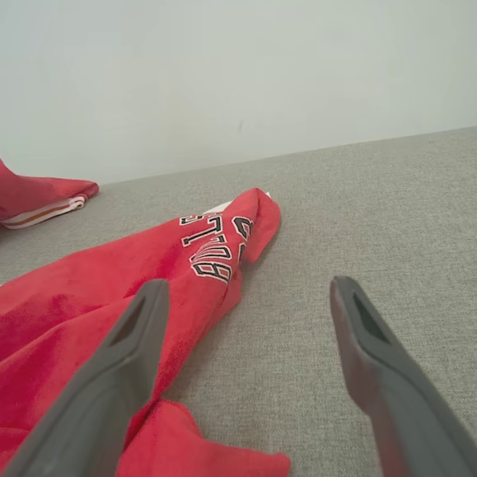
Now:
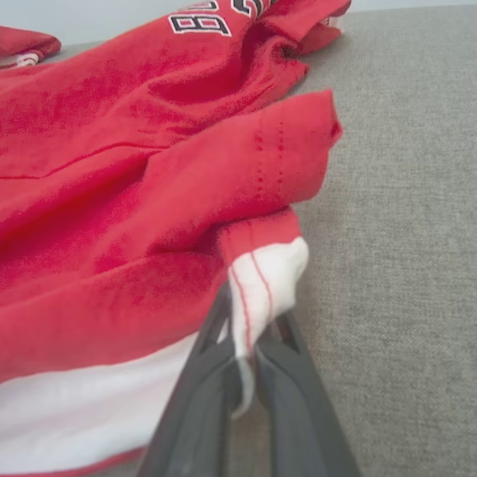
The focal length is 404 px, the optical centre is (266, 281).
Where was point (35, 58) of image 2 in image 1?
[82, 199]
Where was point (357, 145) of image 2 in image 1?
[347, 246]
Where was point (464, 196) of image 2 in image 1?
[422, 271]
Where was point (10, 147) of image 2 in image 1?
[107, 267]
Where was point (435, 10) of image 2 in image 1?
[382, 145]
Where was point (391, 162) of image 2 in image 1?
[371, 254]
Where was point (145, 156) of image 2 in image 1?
hidden
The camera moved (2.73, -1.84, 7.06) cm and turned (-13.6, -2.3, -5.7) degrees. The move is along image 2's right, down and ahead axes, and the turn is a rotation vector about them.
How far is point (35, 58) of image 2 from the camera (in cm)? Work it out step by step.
In image 1: (82, 199)
Lens distortion: too large to triangulate
Estimated depth ≈ 32.5 cm
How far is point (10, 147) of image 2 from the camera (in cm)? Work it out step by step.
In image 1: (107, 267)
Lens distortion: too large to triangulate
Estimated depth ≈ 17.6 cm
